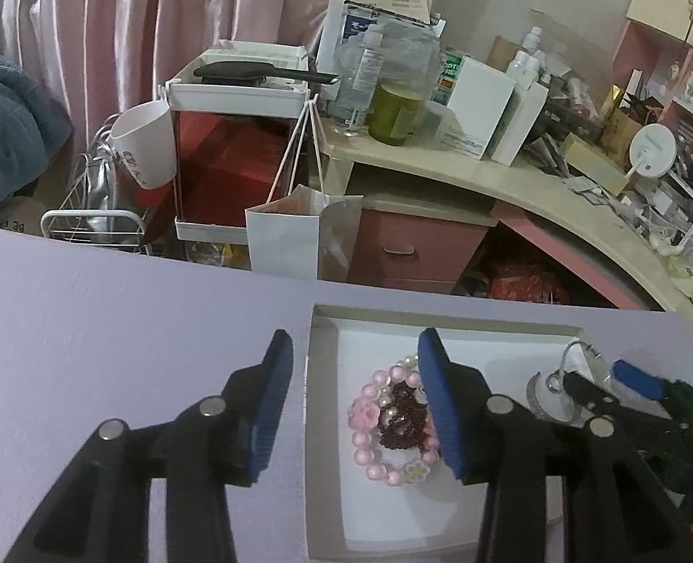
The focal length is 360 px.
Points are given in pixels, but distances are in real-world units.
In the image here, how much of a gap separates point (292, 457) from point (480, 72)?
0.65 metres

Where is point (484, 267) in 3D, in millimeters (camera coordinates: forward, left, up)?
(1027, -422, 40)

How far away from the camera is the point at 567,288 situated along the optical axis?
883 mm

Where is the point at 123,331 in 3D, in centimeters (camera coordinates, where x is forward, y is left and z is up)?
(23.8, 17.6, -4.3)

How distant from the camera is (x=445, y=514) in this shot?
0.660 ft

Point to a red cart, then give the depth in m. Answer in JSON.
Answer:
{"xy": [219, 165], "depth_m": 0.524}

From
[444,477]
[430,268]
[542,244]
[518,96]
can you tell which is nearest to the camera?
[444,477]

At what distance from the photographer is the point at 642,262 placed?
1.906 ft

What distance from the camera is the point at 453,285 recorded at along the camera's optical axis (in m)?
0.84

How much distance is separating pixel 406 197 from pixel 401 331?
1.348 ft

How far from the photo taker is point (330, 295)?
31.6 cm

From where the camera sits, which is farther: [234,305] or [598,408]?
[234,305]

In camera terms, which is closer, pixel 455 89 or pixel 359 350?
pixel 359 350

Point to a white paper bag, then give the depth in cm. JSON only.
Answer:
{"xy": [294, 240], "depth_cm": 53.2}

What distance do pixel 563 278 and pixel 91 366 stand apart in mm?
1064

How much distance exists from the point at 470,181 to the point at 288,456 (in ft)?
1.77

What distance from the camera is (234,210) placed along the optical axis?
0.57m

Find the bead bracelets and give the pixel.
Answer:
(398,418)

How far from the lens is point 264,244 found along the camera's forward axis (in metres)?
0.55

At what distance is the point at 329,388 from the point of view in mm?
253
